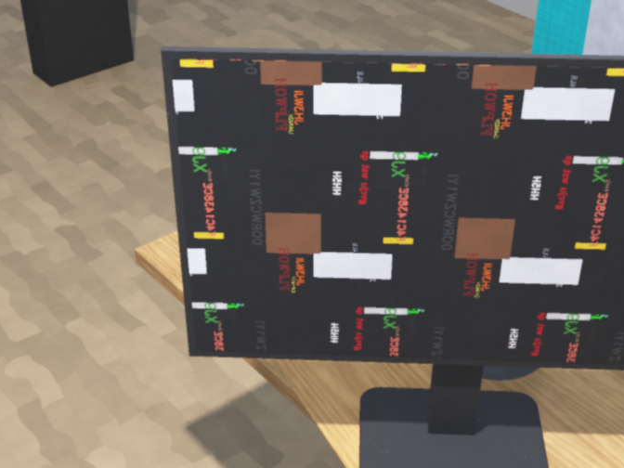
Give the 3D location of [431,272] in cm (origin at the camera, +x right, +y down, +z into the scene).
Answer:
(12.5, 4.0, 108.2)

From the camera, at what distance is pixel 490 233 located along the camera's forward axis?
41.34 inches

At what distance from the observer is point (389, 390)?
1.295m

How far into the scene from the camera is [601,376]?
133.3 cm

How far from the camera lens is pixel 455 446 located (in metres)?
1.219

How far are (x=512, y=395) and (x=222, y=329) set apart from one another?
0.391 meters

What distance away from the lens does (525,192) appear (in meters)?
1.020

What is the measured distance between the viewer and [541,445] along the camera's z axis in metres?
1.220

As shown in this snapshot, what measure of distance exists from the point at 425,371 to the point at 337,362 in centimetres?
11.5

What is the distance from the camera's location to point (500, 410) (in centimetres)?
126.6

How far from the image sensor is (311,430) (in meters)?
2.121

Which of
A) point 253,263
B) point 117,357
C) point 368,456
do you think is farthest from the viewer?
point 117,357

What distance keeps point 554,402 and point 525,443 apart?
0.096 meters

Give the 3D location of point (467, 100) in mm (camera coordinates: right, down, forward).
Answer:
(145, -125, 964)

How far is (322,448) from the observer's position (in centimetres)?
208.1

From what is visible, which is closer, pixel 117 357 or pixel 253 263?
pixel 253 263

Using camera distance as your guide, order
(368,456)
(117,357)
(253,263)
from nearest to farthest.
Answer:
(253,263)
(368,456)
(117,357)

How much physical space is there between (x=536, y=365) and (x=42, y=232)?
1821 mm

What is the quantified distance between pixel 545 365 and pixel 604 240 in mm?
177

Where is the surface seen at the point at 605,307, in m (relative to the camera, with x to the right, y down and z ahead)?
(0.313, 0.079, 1.099)

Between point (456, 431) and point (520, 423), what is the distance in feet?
0.270
